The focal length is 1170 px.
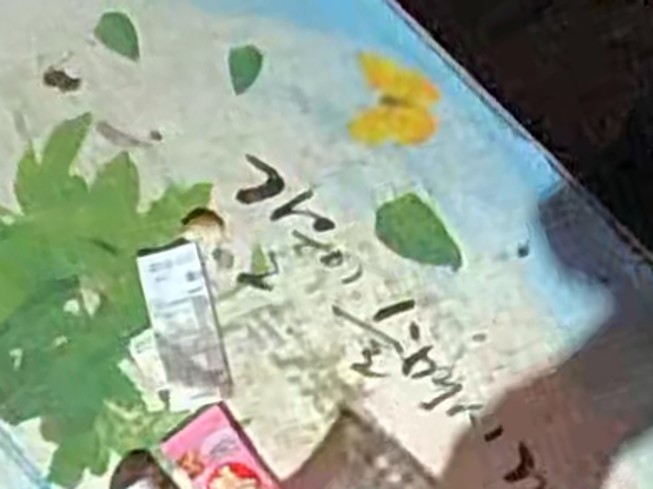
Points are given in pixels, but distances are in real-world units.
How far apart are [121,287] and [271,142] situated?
11.1 centimetres

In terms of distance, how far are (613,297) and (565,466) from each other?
91mm

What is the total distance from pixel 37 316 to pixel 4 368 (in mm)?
32

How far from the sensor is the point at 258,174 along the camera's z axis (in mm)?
618

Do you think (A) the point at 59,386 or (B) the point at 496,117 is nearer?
(A) the point at 59,386

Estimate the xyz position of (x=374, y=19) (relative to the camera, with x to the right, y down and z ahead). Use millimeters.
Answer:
(25, -121, 650)

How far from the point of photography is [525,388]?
59.6 cm

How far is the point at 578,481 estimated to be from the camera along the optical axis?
1.912 ft

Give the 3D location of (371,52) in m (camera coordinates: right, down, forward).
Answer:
(0.023, -0.103, 0.646)

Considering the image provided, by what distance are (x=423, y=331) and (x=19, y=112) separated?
0.242m

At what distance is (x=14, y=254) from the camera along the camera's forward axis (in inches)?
23.49

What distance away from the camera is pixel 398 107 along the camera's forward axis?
638mm

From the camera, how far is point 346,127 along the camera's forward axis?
0.633 metres

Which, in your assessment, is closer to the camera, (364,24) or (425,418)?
(425,418)

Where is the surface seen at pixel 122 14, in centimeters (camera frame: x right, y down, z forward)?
(-11.1, -12.5, 63.7)

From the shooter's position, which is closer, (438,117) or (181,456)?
(181,456)

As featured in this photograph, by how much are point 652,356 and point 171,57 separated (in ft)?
0.964

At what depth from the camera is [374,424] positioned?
1.924ft

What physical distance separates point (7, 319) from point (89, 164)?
0.093 m

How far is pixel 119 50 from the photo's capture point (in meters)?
0.632

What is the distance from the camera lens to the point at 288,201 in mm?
616
